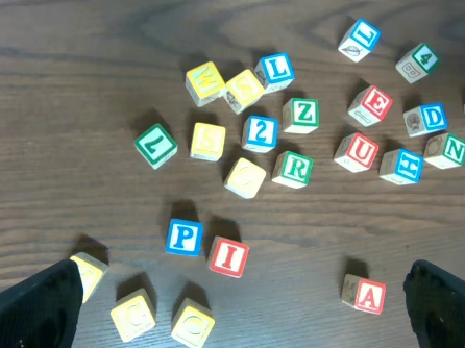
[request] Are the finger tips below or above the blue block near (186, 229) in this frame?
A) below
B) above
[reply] A
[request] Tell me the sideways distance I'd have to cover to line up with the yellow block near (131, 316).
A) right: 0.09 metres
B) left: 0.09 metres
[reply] B
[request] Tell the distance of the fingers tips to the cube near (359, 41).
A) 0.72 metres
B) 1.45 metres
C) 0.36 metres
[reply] C
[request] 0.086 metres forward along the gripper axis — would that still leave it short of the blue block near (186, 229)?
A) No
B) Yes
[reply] B
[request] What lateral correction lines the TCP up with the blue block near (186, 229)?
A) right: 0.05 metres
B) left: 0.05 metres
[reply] B
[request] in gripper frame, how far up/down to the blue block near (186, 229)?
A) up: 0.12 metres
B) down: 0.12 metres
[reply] B
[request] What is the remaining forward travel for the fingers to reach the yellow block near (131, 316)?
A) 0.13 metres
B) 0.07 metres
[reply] A
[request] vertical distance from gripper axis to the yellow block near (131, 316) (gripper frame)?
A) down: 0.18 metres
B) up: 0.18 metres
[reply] A
